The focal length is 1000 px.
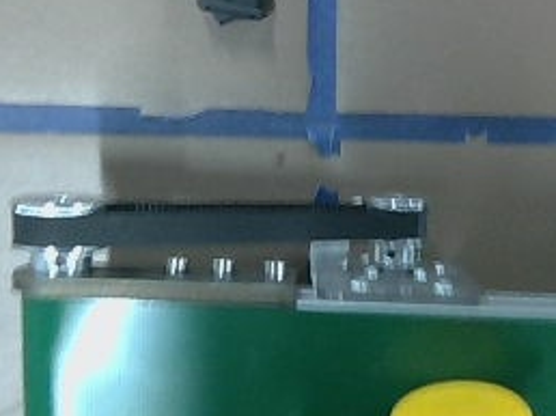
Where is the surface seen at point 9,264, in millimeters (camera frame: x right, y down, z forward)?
(-95, 20, 356)

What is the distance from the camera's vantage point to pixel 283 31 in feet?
1.12

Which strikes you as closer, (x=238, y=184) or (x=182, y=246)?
(x=182, y=246)

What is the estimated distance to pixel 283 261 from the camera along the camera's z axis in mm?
299

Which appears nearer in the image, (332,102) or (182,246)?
(182,246)

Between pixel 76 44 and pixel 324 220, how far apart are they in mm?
110

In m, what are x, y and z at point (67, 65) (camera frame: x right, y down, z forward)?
(-0.071, -0.048, 0.345)

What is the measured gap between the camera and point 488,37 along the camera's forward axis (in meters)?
0.34

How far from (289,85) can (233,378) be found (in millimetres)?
110

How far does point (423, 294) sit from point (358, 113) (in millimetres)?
80

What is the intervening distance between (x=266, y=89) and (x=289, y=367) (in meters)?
0.11

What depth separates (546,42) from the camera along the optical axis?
0.34 meters

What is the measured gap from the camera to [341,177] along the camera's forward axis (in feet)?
1.14

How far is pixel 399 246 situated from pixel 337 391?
5.2 centimetres

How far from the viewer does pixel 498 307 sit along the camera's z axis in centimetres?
28.2

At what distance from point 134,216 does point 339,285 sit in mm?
63

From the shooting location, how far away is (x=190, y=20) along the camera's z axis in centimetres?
34.2

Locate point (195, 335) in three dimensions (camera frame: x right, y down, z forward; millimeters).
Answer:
(-23, 36, 283)

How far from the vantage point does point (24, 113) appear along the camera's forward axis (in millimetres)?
348

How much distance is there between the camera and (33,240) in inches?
11.15
